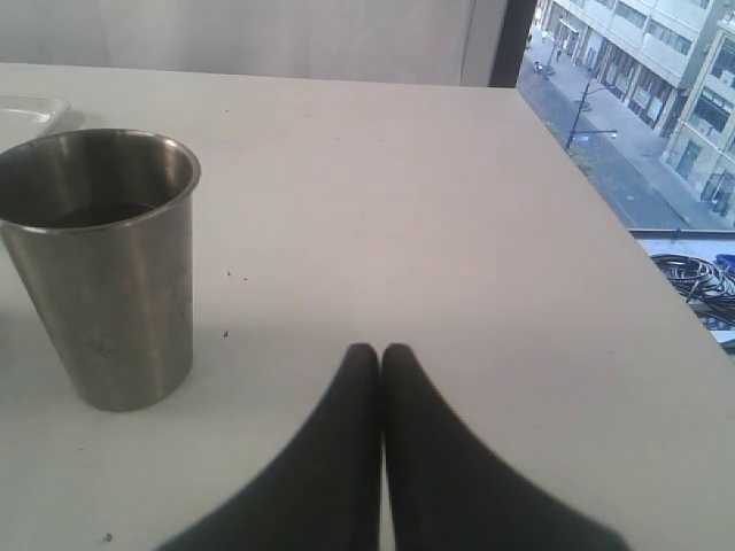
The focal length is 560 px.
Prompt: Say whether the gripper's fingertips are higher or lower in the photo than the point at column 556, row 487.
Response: higher

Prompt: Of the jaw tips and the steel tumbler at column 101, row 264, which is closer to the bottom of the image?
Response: the jaw tips

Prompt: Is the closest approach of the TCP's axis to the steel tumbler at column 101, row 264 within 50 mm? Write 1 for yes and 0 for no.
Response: 0

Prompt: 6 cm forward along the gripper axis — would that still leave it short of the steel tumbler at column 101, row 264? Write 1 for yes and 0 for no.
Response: 1

